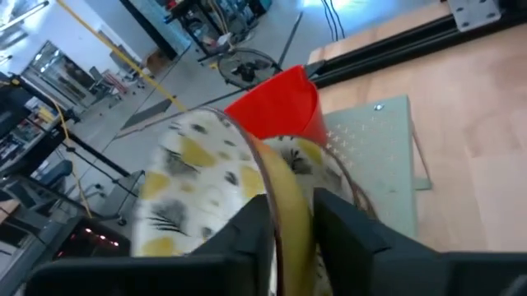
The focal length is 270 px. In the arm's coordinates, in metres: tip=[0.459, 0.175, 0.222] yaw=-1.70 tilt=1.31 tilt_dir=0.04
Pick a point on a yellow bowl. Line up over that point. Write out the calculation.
Yellow bowl: at (290, 215)
Where the gripper would land: (290, 197)
Offset right in the image ≈ 0.006 m
Offset up in the image ≈ -0.021 m
Image right, in the arm's axes = (cos(yaw), sin(yaw)) = (cos(-1.70), sin(-1.70)) = (-0.129, -0.992)
Image up, in the arm's axes = (-sin(yaw), cos(yaw)) = (0.992, -0.129)
Move = offset right · image right + offset up · image up = 0.006 · (-0.129, -0.992) + (-0.021) · (0.992, -0.129) = (-0.022, -0.003) m
Target = tip + move = (0.459, 0.175) + (-0.022, -0.003) = (0.437, 0.172) m
Length of the move = √((-0.022)² + (-0.003)²) = 0.022 m
Lined up already (within 0.02 m)? 0.022 ≥ 0.02, so no
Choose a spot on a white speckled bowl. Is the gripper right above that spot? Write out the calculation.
White speckled bowl: at (193, 185)
Where the gripper would land: (290, 197)
Offset right in the image ≈ -0.057 m
Offset up in the image ≈ 0.033 m
Image right, in the arm's axes = (cos(yaw), sin(yaw)) = (cos(-1.70), sin(-1.70)) = (-0.129, -0.992)
Image up, in the arm's axes = (-sin(yaw), cos(yaw)) = (0.992, -0.129)
Move = offset right · image right + offset up · image up = -0.057 · (-0.129, -0.992) + 0.033 · (0.992, -0.129) = (0.040, 0.052) m
Target = tip + move = (0.459, 0.175) + (0.040, 0.052) = (0.499, 0.227) m
Length of the move = √(0.040² + 0.052²) = 0.066 m
Lined up (within 0.02 m)? 0.066 ≥ 0.02, so no
